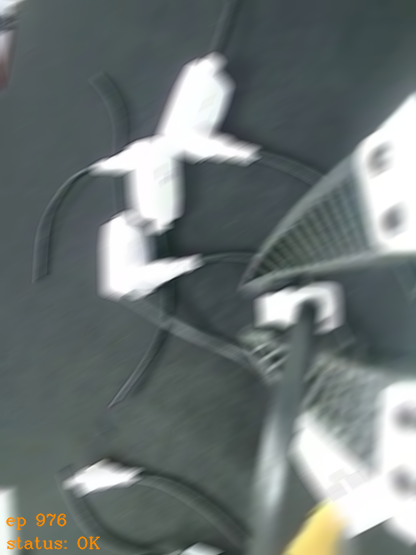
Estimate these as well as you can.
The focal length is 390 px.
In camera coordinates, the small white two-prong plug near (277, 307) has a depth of 126 mm.
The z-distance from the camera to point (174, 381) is 257 mm.
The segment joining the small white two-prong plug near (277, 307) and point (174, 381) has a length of 149 mm.
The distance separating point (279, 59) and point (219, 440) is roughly 225 mm.
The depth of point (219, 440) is 239 mm.
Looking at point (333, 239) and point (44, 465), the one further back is point (44, 465).
